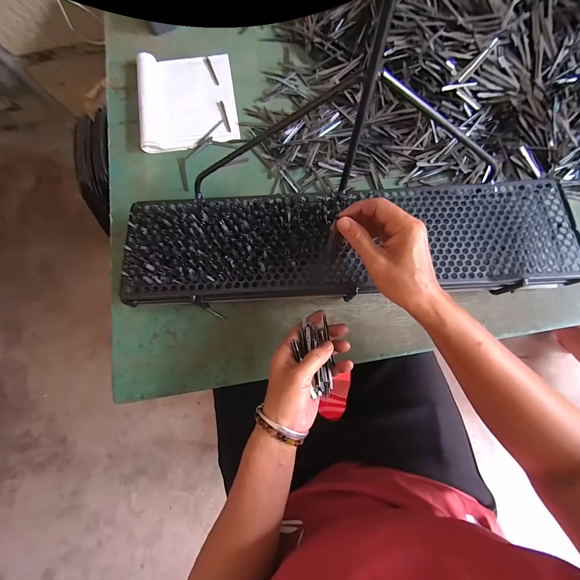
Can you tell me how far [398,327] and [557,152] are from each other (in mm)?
390

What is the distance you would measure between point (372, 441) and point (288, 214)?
14.09 inches

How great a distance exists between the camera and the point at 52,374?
97.6 centimetres

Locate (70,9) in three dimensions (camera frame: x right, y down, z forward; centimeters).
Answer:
(-51.8, -66.4, 62.5)

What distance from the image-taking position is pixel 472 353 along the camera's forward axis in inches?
9.84

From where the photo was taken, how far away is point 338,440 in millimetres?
413

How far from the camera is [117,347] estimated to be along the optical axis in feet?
1.279

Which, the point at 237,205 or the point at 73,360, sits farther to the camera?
the point at 73,360

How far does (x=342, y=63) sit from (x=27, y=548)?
1633 mm

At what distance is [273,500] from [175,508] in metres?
0.895

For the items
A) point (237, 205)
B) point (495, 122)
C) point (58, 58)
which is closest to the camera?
point (237, 205)

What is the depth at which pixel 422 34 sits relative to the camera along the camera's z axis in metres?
0.425

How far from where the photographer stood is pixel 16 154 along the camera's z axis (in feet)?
3.859

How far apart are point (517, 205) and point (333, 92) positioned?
1.032ft

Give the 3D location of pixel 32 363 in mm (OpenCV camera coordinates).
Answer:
(-960, 275, 985)

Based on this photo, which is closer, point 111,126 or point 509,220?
point 509,220

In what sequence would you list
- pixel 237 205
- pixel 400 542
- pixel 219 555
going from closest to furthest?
pixel 400 542, pixel 219 555, pixel 237 205

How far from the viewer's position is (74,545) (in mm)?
889

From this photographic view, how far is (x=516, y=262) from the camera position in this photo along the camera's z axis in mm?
348

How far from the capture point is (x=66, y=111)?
42.37 inches

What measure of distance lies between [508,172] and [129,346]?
663 mm

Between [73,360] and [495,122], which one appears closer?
[495,122]

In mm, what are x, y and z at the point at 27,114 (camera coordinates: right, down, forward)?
(-1025, -688, 1032)
